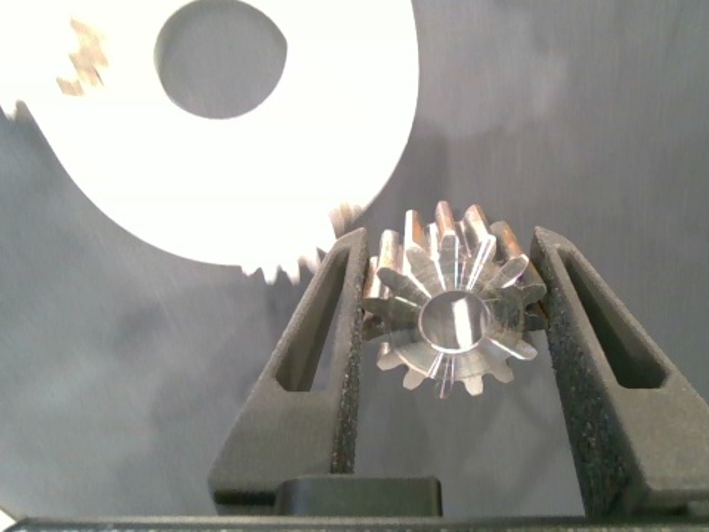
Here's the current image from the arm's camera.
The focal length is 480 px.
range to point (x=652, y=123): 17.1 centimeters
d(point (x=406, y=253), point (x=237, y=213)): 9.8 centimeters
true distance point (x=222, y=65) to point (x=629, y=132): 15.3 centimeters
